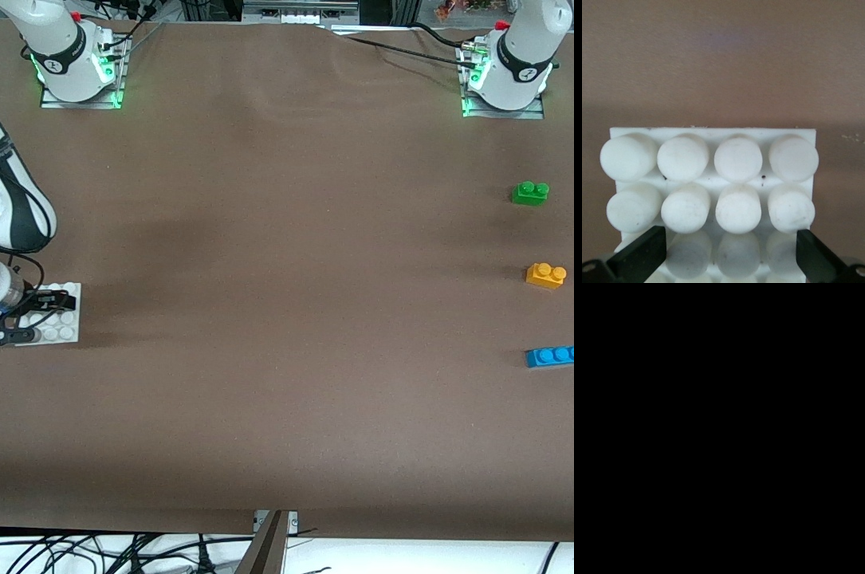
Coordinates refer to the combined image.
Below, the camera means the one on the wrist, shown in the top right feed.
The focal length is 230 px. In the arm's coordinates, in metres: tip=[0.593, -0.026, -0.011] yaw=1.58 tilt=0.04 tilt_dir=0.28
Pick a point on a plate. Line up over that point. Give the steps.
Plate: pixel (738, 133)
Spot straight below the gripper: (734, 225)
Gap right in the image: about 0.005 m
Gap up in the image: about 0.069 m
Image right, in the arm's axes = (cos(yaw), sin(yaw)) = (cos(1.58), sin(1.58)) = (-0.009, 1.000)
Image up, in the arm's axes = (-sin(yaw), cos(yaw)) = (-1.000, -0.009)
Move = gap right * image right + gap up * image up = 0.005 * (-0.009, 1.000) + 0.069 * (-1.000, -0.009) = (-0.069, 0.004) m
Goal = tip + move = (0.593, -0.026) + (-0.069, 0.004) = (0.524, -0.022) m
Distance to move = sqrt((-0.069)^2 + 0.004^2) = 0.069 m
Already lined up (within 0.02 m)? 0.069 >= 0.02, so no
